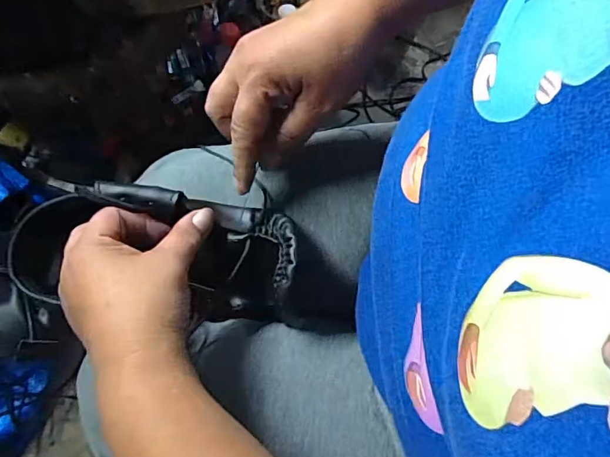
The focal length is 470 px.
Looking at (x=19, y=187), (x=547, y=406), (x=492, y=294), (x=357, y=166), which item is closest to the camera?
(x=547, y=406)

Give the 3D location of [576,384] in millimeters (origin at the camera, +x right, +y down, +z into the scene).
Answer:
(67, 38, 116)

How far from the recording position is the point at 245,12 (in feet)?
2.368

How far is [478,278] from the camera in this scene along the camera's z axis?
0.154 meters

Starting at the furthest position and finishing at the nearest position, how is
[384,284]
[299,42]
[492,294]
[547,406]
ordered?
[299,42] > [384,284] > [492,294] > [547,406]

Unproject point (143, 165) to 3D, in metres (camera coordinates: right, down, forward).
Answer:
(-0.267, -0.104, 0.779)

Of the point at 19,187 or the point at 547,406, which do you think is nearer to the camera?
the point at 547,406

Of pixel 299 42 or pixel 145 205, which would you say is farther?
pixel 145 205

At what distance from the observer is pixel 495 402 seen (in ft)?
0.441

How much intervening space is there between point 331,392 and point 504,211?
19.3 cm

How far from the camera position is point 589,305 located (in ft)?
0.395

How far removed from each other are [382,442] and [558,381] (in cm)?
19.2

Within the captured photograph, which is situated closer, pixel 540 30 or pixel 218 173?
pixel 540 30

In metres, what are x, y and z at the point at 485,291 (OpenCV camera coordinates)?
(0.057, 0.020, 0.149)

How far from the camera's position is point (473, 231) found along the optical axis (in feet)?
0.529

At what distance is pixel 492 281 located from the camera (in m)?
0.148

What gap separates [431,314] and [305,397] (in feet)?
0.505

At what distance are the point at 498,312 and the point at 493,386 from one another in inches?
0.86

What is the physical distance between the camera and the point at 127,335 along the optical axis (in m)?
0.233

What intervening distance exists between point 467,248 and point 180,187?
0.799 ft

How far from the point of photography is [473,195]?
0.540 ft

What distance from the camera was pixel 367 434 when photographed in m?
0.289

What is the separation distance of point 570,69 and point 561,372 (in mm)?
88
